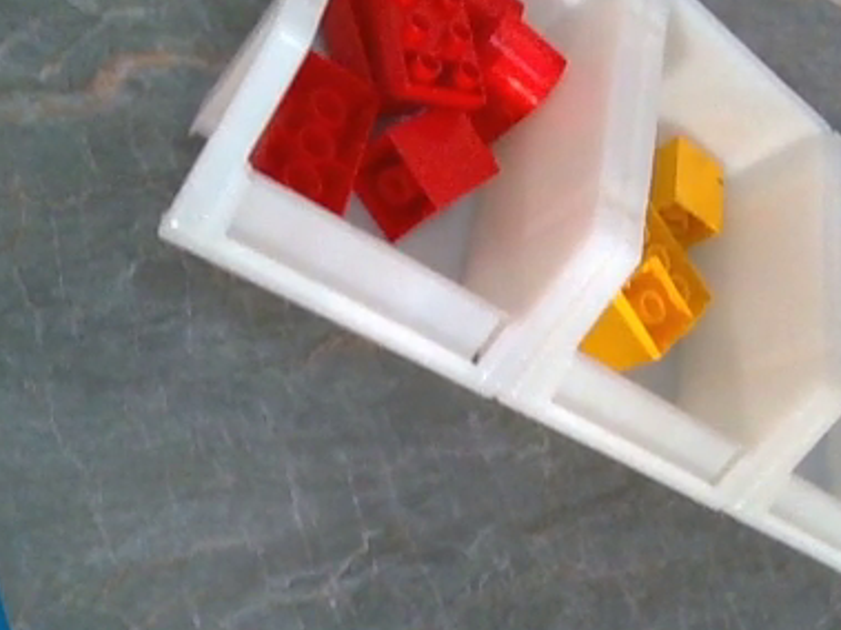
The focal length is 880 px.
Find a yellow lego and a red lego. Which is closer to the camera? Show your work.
Yellow lego: at (688, 178), depth ≈ 39.9 cm
Red lego: at (431, 158), depth ≈ 30.2 cm
Comparison: 30.2 < 39.9
Closer to the camera: red lego
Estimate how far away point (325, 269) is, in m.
0.26
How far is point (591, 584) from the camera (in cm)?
34.1
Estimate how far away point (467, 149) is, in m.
0.31
